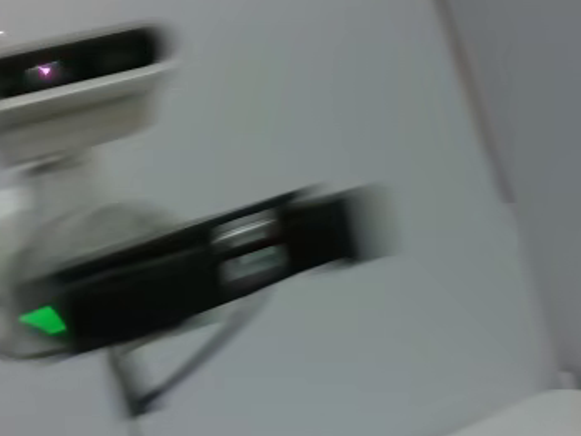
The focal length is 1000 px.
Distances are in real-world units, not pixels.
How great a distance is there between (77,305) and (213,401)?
48.4 centimetres

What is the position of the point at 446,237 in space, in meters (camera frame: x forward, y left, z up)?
(0.956, -0.149, -0.018)

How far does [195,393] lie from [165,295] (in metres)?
0.48

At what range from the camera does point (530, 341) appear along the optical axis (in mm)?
975

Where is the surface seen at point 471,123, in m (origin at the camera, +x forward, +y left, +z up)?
(0.975, -0.176, 0.091)

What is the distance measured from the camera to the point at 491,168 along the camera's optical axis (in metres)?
0.98

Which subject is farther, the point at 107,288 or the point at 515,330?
the point at 515,330

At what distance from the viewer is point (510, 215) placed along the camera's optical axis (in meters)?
0.98

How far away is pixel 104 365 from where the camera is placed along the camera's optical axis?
85.1 cm

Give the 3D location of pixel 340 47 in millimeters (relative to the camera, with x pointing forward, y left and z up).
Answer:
(937, -46, 159)

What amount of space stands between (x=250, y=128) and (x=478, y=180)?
0.23 m

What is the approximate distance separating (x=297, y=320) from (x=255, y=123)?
0.592 ft

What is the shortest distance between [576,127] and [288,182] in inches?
10.03

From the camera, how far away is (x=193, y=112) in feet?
2.91

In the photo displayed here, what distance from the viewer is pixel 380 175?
0.94 m

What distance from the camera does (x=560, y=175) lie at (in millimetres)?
891

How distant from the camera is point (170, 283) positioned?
410 mm

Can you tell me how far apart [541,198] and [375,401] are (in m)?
0.24

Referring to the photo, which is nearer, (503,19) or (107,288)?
(107,288)

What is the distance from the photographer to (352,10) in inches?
37.16
